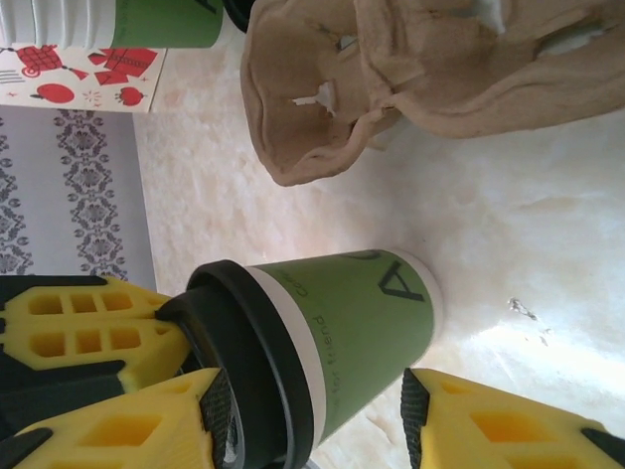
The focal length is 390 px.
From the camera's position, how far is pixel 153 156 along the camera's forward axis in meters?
0.567

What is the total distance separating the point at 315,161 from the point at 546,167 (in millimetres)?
101

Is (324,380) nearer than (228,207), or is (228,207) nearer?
(324,380)

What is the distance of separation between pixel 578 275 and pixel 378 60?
0.115 metres

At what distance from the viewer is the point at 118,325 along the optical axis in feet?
0.473

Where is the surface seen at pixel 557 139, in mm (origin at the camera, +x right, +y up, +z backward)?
(93, 36, -147)

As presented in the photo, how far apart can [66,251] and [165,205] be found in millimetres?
222

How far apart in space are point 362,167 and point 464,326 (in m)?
0.105

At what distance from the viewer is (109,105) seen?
0.507 metres

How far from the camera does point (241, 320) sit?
13.2 centimetres

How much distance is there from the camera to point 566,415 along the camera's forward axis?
66 mm

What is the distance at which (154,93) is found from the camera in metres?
0.515

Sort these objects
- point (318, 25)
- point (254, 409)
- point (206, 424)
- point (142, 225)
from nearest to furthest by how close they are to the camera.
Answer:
point (206, 424) → point (254, 409) → point (318, 25) → point (142, 225)

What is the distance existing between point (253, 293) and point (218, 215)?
0.295 metres

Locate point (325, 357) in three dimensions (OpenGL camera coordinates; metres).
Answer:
(0.004, -0.042, -0.134)

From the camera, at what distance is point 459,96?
0.464ft

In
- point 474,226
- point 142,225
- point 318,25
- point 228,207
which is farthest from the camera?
point 142,225

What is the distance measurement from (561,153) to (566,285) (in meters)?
0.052

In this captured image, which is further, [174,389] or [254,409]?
[254,409]

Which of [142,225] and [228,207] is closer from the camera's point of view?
[228,207]

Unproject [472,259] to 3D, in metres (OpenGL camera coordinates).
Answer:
(0.076, -0.012, -0.185)

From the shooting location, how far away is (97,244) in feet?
2.186

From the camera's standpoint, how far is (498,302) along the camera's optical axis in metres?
0.178
